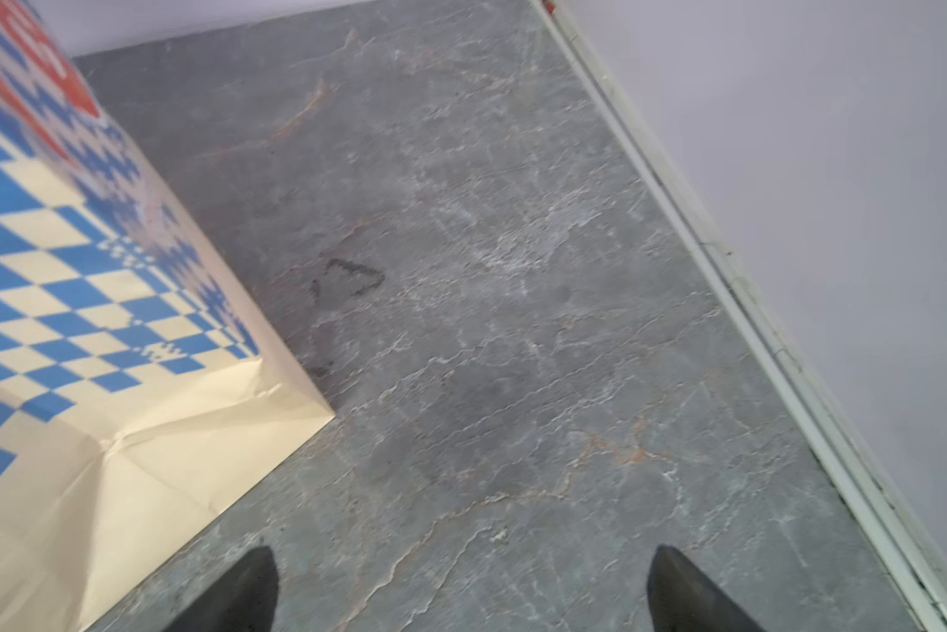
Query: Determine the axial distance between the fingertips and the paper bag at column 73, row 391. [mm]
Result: Roughly 66 mm
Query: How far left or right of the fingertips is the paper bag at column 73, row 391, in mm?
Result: Left by 135 mm
